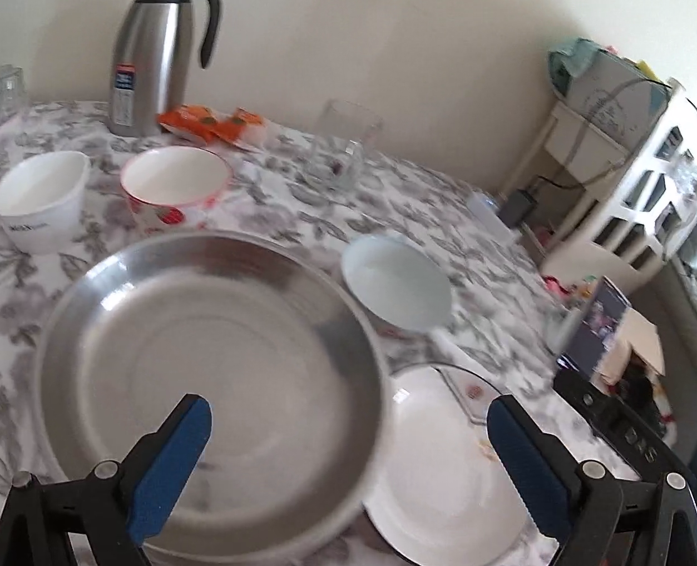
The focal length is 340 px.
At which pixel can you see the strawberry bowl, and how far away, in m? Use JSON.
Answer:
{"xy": [176, 187], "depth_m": 0.347}

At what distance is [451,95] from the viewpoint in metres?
0.595

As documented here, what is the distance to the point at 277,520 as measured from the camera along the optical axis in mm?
153

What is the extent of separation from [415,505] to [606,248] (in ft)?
2.068

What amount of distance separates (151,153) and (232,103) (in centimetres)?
32.1

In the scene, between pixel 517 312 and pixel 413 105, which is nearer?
pixel 517 312

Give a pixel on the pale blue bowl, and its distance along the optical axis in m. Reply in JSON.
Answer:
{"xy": [396, 289], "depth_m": 0.349}

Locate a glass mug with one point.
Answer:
(340, 153)

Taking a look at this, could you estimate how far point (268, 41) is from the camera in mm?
484

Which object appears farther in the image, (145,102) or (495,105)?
(495,105)

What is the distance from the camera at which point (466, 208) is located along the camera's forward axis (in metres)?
0.609

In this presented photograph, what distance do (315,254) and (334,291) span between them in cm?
11.9

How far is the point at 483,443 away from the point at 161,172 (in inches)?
17.31

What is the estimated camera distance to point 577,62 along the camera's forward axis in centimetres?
42.5

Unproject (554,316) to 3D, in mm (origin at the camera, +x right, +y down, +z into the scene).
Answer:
(332, 50, 478)

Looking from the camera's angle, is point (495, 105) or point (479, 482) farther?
point (495, 105)

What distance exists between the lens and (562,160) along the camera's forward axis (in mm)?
584

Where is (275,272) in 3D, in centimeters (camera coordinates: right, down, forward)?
(-5.9, -0.9, 26.9)

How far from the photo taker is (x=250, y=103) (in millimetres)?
562

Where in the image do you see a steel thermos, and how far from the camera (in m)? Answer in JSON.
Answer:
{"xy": [159, 48], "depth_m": 0.341}

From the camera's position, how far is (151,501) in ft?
0.193

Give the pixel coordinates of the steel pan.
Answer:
(209, 392)

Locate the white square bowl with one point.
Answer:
[40, 200]
